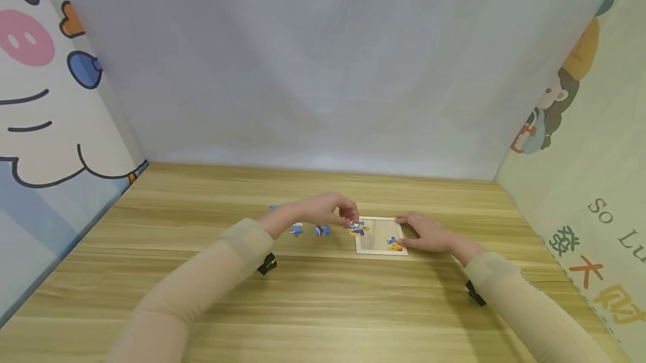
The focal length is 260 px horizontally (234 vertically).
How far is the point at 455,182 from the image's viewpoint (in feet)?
2.439

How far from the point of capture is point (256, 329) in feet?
1.365

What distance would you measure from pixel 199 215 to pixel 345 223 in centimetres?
35.2

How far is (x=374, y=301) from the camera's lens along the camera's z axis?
18.03 inches

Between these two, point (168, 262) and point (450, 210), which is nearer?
point (168, 262)

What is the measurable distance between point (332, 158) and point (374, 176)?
0.136 metres

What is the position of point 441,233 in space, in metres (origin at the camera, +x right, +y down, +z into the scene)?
(0.220, 0.110, 0.497)

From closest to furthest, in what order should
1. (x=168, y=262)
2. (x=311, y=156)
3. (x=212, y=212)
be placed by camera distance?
(x=168, y=262)
(x=212, y=212)
(x=311, y=156)

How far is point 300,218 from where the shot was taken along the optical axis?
42.0 cm

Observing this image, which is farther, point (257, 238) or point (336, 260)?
point (336, 260)

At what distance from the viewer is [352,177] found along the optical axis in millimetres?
730

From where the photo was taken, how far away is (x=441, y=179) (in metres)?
0.744

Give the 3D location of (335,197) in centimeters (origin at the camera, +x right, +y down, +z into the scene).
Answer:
(1.4, 3.0, 46.7)

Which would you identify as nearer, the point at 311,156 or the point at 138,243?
the point at 138,243

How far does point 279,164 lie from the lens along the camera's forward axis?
0.719 meters

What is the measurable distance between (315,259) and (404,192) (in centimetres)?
33.4

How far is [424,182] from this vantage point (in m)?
0.736

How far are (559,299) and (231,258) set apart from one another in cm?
59.7

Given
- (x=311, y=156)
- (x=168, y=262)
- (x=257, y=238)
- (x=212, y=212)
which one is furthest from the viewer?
(x=311, y=156)

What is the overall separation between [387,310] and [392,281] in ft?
0.203

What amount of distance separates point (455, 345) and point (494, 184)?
20.29 inches

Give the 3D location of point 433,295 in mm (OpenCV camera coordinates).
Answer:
(197, 233, 479)

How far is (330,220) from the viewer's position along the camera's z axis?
18.04 inches
